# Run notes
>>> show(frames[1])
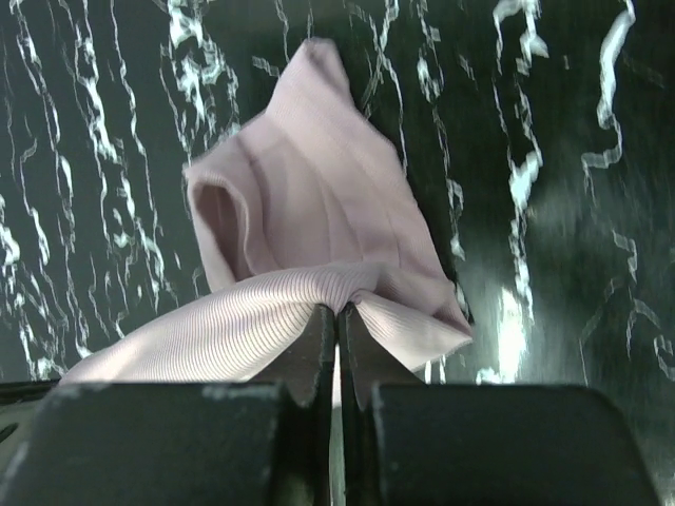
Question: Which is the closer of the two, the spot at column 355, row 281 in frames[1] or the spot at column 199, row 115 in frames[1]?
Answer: The spot at column 355, row 281 in frames[1] sits closer.

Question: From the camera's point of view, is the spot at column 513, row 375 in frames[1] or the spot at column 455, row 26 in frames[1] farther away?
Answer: The more distant is the spot at column 513, row 375 in frames[1].

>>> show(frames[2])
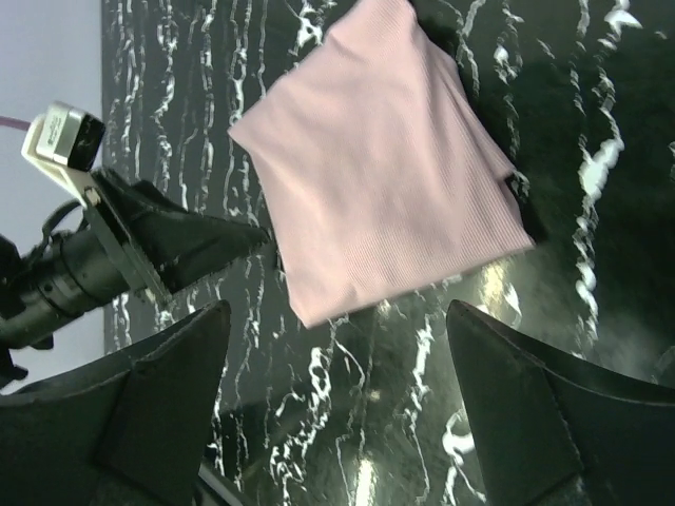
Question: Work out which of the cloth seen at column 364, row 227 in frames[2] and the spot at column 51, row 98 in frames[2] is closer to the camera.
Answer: The cloth seen at column 364, row 227 in frames[2] is in front.

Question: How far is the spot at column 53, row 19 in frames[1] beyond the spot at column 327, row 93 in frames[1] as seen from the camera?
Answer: Roughly 7.3 centimeters farther from the camera.

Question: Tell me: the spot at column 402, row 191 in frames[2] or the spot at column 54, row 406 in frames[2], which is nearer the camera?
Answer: Going with the spot at column 54, row 406 in frames[2].

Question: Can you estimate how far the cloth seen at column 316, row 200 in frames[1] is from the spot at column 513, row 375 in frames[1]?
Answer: approx 16.9 centimeters

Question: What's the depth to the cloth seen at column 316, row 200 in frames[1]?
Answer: Approximately 26.8 centimeters.

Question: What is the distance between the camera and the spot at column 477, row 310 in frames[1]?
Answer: It's roughly 26.0 centimeters from the lens.

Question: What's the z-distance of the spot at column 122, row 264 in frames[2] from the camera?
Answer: Approximately 26.7 centimeters.

